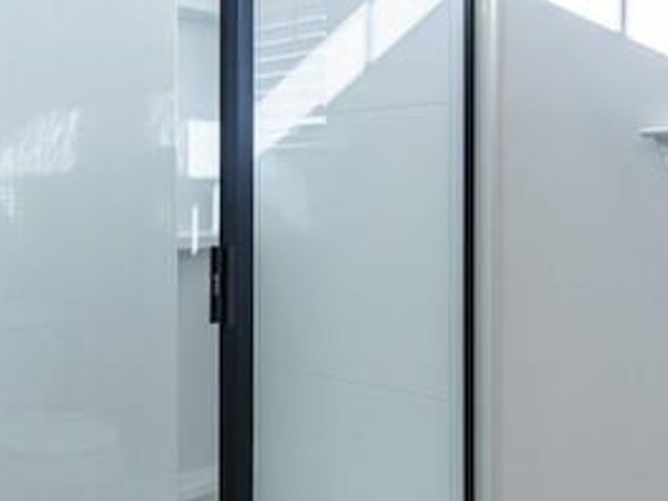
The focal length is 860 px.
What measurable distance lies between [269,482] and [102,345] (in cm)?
39

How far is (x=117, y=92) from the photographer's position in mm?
1381

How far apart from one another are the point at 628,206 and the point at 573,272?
18 centimetres

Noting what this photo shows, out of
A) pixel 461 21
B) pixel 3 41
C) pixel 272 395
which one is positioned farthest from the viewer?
pixel 461 21

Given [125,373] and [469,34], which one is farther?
[469,34]

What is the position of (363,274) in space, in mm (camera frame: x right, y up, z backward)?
(59, -45, -1698)

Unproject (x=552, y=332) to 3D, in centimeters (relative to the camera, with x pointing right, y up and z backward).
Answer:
(45, -17, -176)

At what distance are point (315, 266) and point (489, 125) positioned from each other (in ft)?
1.71

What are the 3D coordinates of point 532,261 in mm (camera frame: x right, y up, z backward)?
(417, -22, -1785)

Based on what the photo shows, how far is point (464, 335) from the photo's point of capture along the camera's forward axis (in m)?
1.87

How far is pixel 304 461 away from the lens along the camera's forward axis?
5.32 ft

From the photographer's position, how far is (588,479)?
172 cm

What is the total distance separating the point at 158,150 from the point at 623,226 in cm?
88

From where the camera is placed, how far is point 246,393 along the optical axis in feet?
4.86

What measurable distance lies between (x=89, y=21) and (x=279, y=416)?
75 cm

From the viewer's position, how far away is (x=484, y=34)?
1.81m

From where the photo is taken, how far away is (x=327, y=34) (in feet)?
5.20

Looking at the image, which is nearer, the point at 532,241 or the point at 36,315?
the point at 36,315

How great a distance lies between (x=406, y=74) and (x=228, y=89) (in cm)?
48

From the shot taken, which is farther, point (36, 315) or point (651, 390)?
point (651, 390)

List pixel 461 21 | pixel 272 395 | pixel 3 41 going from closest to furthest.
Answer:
pixel 3 41 < pixel 272 395 < pixel 461 21

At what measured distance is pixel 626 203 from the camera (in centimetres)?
162

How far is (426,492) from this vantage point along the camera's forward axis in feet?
6.06
